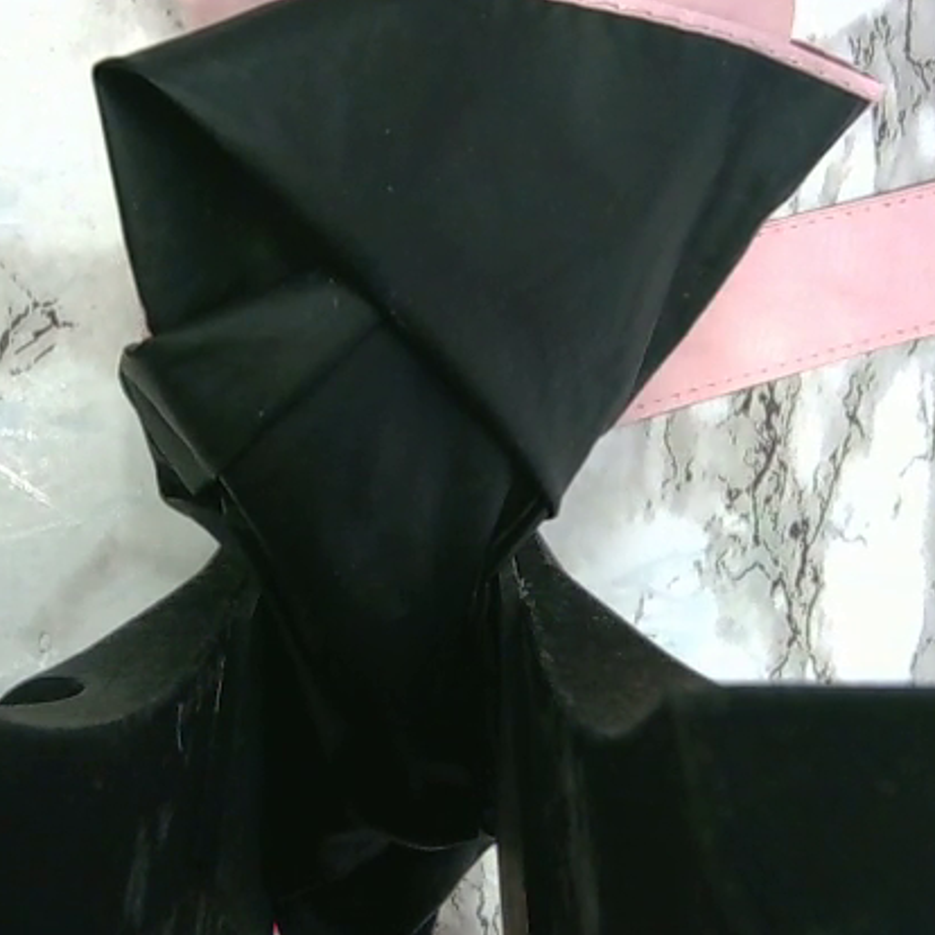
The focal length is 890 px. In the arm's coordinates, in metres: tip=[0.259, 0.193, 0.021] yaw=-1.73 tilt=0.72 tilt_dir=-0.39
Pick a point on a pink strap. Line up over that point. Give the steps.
Pink strap: pixel (845, 281)
Where the gripper would land: (385, 498)
Offset right in the image ≈ 0.091 m
Offset up in the image ≈ 0.038 m
Image right, in the arm's axes = (cos(yaw), sin(yaw)) = (cos(-1.73), sin(-1.73)) = (-0.159, -0.987)
Image up, in the arm's axes = (-sin(yaw), cos(yaw)) = (0.987, -0.159)
Move = offset right × image right + offset up × image up = 0.091 × (-0.159, -0.987) + 0.038 × (0.987, -0.159) = (0.023, -0.096) m
Target = tip + move = (0.259, 0.193) + (0.023, -0.096) = (0.282, 0.097) m
Distance to move = √(0.023² + (-0.096)²) = 0.099 m
Already lined up (within 0.02 m)? 0.099 ≥ 0.02, so no
